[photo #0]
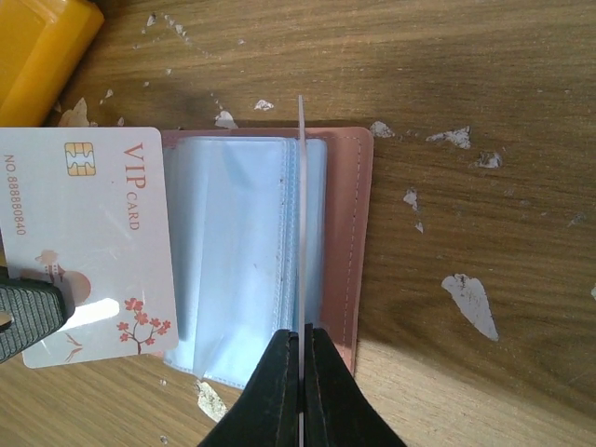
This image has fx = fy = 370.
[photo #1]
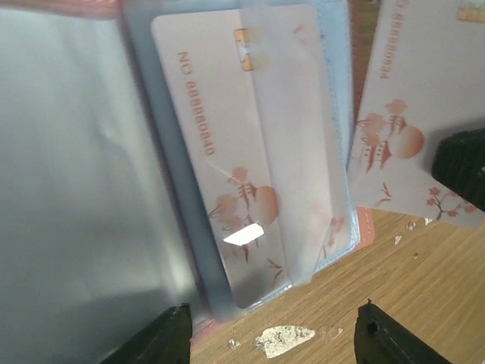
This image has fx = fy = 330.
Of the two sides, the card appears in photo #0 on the left.
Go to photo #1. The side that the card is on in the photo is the right.
